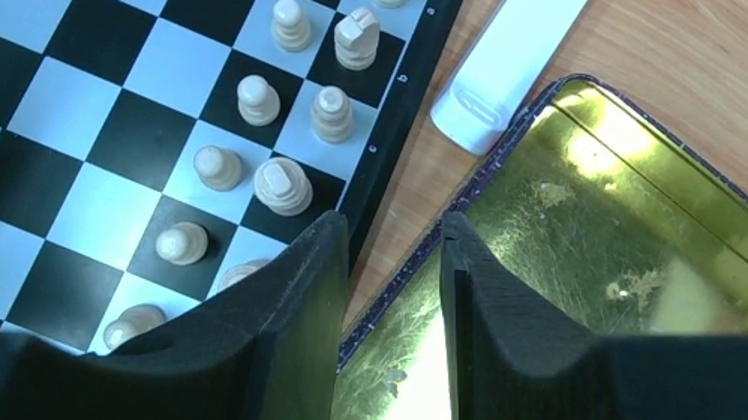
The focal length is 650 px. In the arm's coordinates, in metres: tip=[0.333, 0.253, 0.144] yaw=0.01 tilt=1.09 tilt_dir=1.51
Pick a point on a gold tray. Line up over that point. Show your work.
Gold tray: pixel (603, 210)
Going straight down, the gripper lands at: (366, 256)
Offset right in the image ≈ 0.102 m
Offset up in the image ≈ 0.021 m
Image right, in the arm's axes = (cos(yaw), sin(yaw)) = (cos(0.01), sin(0.01)) = (1.000, 0.010)
Image up, in the arm's axes = (-sin(yaw), cos(yaw)) = (-0.010, 1.000)
Move = offset right × image right + offset up × image up = 0.102 × (1.000, 0.010) + 0.021 × (-0.010, 1.000) = (0.102, 0.022) m
Target = tip + move = (0.333, 0.253) + (0.102, 0.022) = (0.435, 0.275) m
Length of the move = √(0.102² + 0.022²) = 0.104 m
Lined up to begin with (within 0.02 m)? 0.104 ≥ 0.02, so no
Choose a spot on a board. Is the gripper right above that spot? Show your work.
Board: pixel (42, 48)
Going straight down, the gripper lands at: (366, 256)
Offset right in the image ≈ -0.127 m
Offset up in the image ≈ 0.077 m
Image right, in the arm's axes = (cos(yaw), sin(yaw)) = (cos(0.01), sin(0.01)) = (1.000, 0.010)
Image up, in the arm's axes = (-sin(yaw), cos(yaw)) = (-0.010, 1.000)
Move = offset right × image right + offset up × image up = -0.127 × (1.000, 0.010) + 0.077 × (-0.010, 1.000) = (-0.128, 0.076) m
Target = tip + move = (0.333, 0.253) + (-0.128, 0.076) = (0.205, 0.329) m
Length of the move = √((-0.128)² + 0.076²) = 0.149 m
Lined up (within 0.02 m)? 0.149 ≥ 0.02, so no
